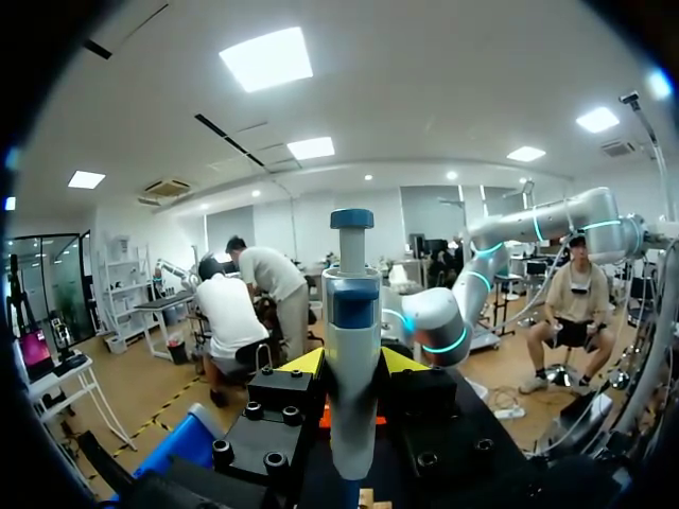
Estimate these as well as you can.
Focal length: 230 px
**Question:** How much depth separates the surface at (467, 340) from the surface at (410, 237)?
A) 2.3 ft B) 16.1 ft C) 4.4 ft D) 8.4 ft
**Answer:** B

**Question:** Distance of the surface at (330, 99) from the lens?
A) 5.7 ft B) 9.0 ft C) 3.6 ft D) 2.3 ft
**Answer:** A

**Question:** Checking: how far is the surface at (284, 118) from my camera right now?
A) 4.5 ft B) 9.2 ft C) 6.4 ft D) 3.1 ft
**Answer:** C

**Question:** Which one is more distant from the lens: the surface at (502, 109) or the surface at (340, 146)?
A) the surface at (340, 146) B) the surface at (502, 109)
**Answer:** A

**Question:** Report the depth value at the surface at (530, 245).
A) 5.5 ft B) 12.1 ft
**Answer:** B

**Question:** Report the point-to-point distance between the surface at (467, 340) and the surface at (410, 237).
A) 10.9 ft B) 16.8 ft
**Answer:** B

